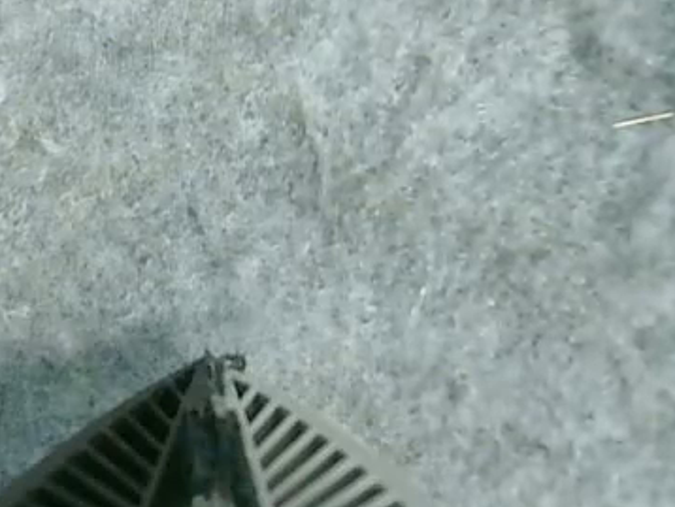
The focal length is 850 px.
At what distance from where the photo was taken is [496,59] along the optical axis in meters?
0.139

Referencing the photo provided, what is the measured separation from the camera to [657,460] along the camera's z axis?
0.129 m

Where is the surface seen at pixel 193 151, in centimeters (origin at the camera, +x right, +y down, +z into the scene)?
(-2.4, -1.7, 13.8)

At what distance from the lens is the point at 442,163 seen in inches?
5.38

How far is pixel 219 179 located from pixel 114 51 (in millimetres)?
29

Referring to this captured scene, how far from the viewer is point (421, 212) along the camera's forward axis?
13.6 cm

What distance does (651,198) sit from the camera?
0.135 metres

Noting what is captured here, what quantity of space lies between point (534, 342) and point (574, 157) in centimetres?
2.9

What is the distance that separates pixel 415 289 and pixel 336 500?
4.5cm

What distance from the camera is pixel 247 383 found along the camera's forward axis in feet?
0.395

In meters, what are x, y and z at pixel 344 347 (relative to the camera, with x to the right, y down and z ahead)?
(0.001, 0.015, 0.133)

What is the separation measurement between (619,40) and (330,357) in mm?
66

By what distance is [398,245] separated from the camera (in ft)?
0.443

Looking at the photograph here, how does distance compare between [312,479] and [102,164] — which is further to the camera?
[102,164]

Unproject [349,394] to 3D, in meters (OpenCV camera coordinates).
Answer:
(0.002, 0.022, 0.132)

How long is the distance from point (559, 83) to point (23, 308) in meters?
0.093

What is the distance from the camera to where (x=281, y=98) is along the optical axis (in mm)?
139

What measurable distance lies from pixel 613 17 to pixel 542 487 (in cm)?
7.2

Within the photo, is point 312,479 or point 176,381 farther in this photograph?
point 176,381

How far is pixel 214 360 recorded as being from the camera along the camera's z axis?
13.0 cm
